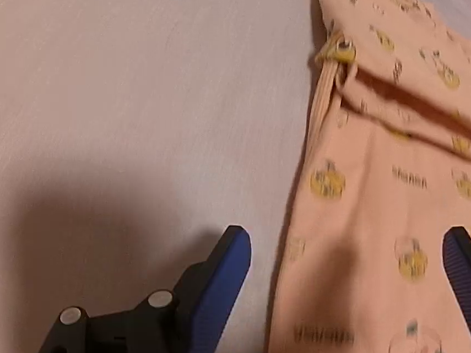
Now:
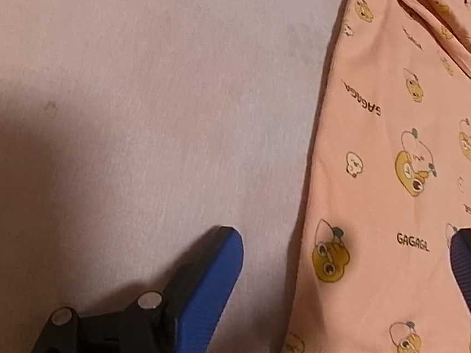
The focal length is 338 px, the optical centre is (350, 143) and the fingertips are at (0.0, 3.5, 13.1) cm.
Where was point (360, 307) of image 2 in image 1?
out of view
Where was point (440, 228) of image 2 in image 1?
out of view
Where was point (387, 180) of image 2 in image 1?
out of view
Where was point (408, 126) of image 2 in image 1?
[400, 327]
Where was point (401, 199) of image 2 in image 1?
out of view
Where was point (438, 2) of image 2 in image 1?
[443, 111]
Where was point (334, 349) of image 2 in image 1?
out of view
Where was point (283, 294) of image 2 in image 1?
out of view
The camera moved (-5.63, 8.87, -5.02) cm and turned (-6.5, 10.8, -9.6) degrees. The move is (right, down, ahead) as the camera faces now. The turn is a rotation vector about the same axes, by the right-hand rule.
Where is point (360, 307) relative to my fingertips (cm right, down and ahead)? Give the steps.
Same point in image 1: out of view, so can't triangulate
Estimated depth ≈ 14.2 cm
Right of the camera ≈ 0.4 cm
Down from the camera ≈ 7.5 cm
Offset = (right, down, depth) − fingertips = (0.4, 7.5, 14.2) − (0.0, 3.5, 13.1) = (0.4, 4.0, 1.1) cm
Between the fingers? no
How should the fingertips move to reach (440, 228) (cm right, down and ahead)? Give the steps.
Same point in image 1: out of view, so can't triangulate
Estimated depth ≈ 21.5 cm
Right of the camera ≈ 6.0 cm
Down from the camera ≈ 5.7 cm
Offset = (right, down, depth) − fingertips = (6.0, 5.7, 21.5) − (0.0, 3.5, 13.1) = (6.0, 2.2, 8.4) cm
Between the fingers? no
